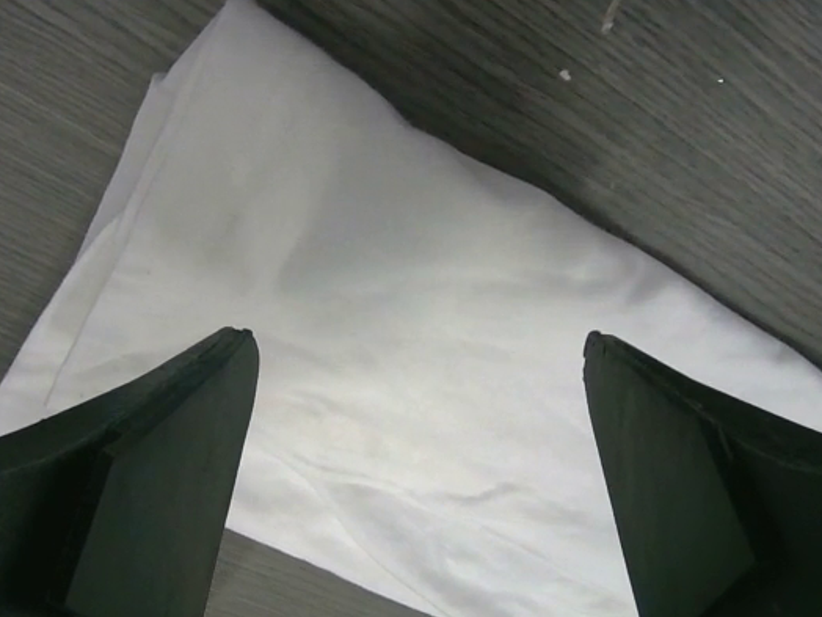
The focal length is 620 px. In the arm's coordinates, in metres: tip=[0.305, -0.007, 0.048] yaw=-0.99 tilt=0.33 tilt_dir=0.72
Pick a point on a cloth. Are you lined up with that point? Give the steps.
Cloth: pixel (419, 295)
Going straight down, the gripper lands at: (424, 281)
Offset right in the picture ≈ -0.001 m
Offset up in the picture ≈ -0.005 m
Picture right, in the arm's axes = (cos(yaw), sin(yaw)) = (cos(-0.99), sin(-0.99)) = (0.549, -0.836)
Picture up, in the arm's axes = (-sin(yaw), cos(yaw)) = (0.836, 0.549)
Move = offset right × picture right + offset up × picture up = -0.001 × (0.549, -0.836) + (-0.005) × (0.836, 0.549) = (-0.005, -0.002) m
New position = tip + move = (0.305, -0.007) + (-0.005, -0.002) = (0.300, -0.009) m
Length of the move = √((-0.005)² + (-0.002)²) = 0.005 m
Lined up (within 0.02 m)? 0.005 < 0.02, so yes
